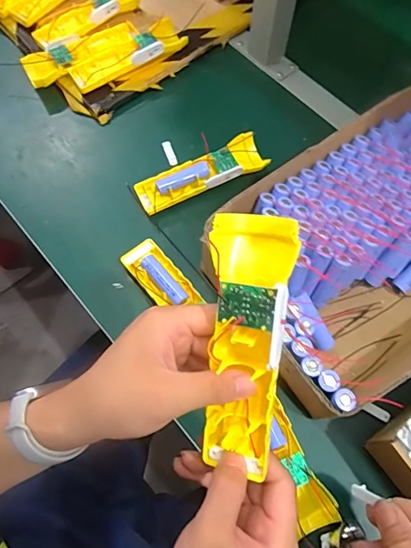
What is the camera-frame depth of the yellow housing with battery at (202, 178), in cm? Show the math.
Edges: (141, 205), (258, 149)
Physical size across the view ≈ 15.7 cm
Size in the image = √((258 − 141)² + (205 − 149)²) = 130 px
Focal length ≈ 410 px
Distance from the camera = focal length × physical size ÷ size in the image = 410 × 15.7 ÷ 130 = 49.5 cm
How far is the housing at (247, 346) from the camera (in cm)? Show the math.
Edges: (256, 215), (249, 480)
Physical size across the view ≈ 16.3 cm
Size in the image = √((256 − 249)² + (480 − 215)²) = 265 px
Distance from the camera = focal length × physical size ÷ size in the image = 410 × 16.3 ÷ 265 = 25.2 cm
